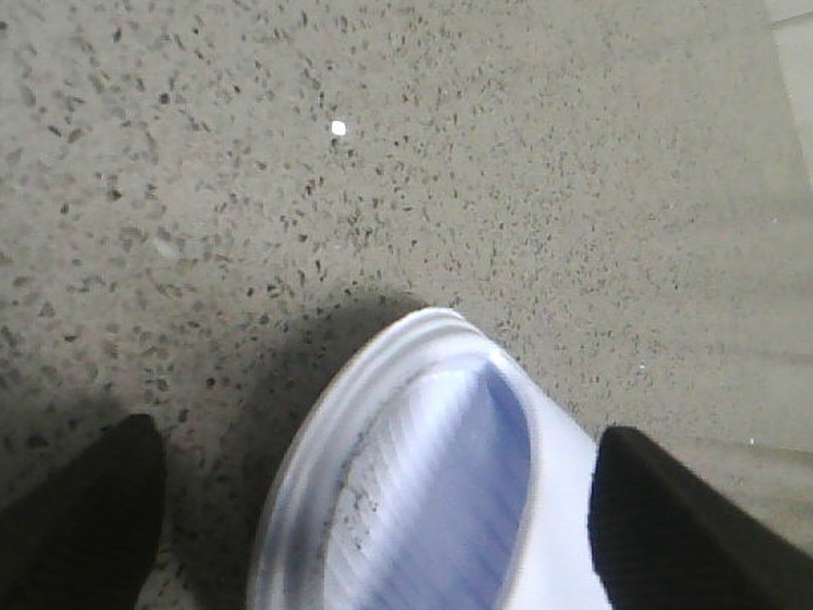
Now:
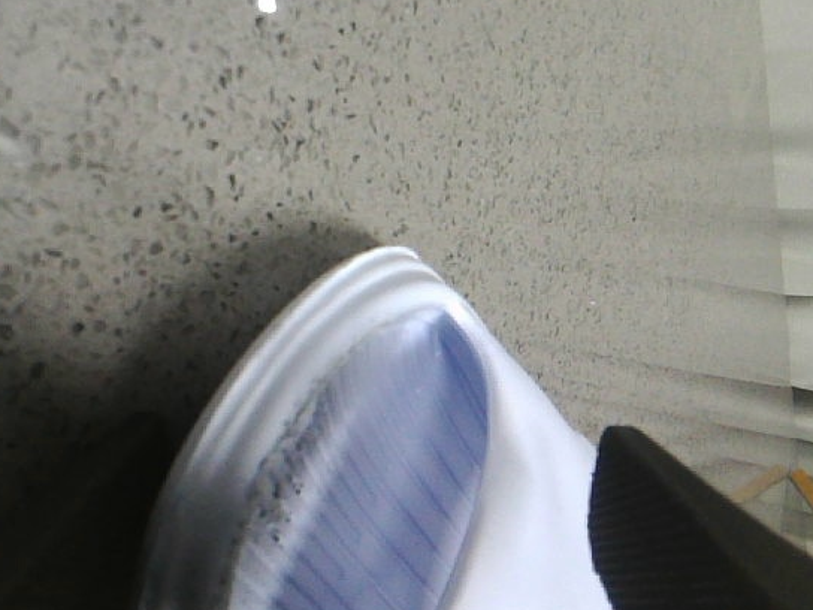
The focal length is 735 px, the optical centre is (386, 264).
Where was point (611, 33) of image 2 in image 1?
[634, 123]
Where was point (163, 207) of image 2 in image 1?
[268, 287]
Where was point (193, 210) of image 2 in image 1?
[290, 289]
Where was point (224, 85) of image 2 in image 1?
[310, 193]
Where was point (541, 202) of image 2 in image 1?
[582, 274]
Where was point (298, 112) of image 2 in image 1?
[365, 209]
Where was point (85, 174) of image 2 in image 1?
[215, 265]
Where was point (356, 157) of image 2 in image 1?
[414, 242]
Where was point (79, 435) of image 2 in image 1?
[212, 468]
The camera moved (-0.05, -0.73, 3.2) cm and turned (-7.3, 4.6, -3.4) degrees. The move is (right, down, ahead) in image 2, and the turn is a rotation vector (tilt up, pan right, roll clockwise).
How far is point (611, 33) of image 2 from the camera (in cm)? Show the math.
Same point in image 1: (634, 123)
Lens distortion: small
Without the rotation = (634, 123) rotated by (7.3, -4.6, 3.4) degrees = (587, 41)
Parallax in x = 587 - 611 = -24 px
Pixels from centre = 587 - 386 = 201 px
Depth = (focal length × move right - pixels from centre × move ahead) / parallax = (735 × (-0.05) - 201 × 3.2) / (-24) = (-36.75 - 643.2) / (-24) = -679.95 / (-24) = 28.3 cm
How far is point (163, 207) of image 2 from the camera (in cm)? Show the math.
Same point in image 1: (268, 287)
Lens distortion: small
Without the rotation = (268, 287) rotated by (7.3, -4.6, 3.4) degrees = (207, 184)
Parallax in x = 207 - 163 = 44 px
Pixels from centre = 207 - 386 = -179 px
Depth = (focal length × move right - pixels from centre × move ahead) / parallax = (735 × (-0.05) - (-179) × 3.2) / 44 = (-36.75 - (-572.8)) / 44 = 536.05 / 44 = 12.2 cm
